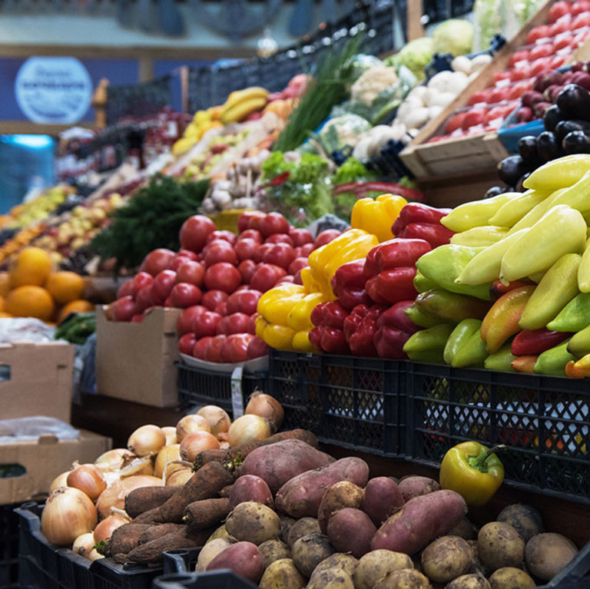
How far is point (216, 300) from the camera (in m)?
3.316
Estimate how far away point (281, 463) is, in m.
1.929
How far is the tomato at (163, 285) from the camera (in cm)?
354.1
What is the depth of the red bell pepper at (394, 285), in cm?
197.3
